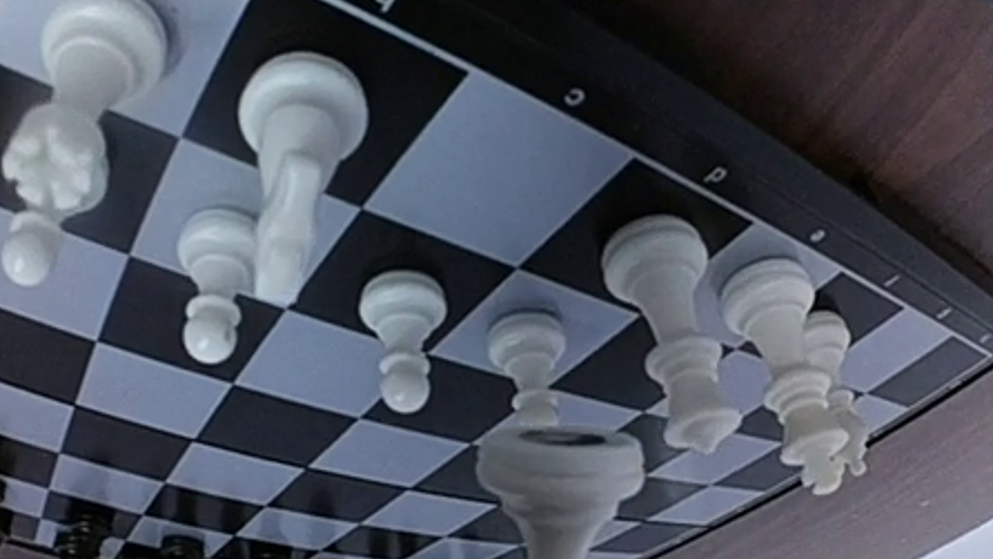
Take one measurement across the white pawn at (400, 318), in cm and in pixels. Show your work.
True span: about 2.3 cm
Edge pixels: (383, 399), (410, 273)
Span in the image = sqrt((410 - 383)^2 + (399 - 273)^2) = 129 px
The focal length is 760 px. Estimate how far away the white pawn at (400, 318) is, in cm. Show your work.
Distance = focal length * true span / span in the image = 760 * 2.3 / 129 = 13.6 cm
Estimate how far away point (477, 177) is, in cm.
11.9
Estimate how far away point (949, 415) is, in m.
0.277
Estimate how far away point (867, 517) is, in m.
0.373
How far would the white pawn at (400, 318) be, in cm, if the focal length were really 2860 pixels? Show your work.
Distance = focal length * true span / span in the image = 2860 * 2.3 / 129 = 51.0 cm
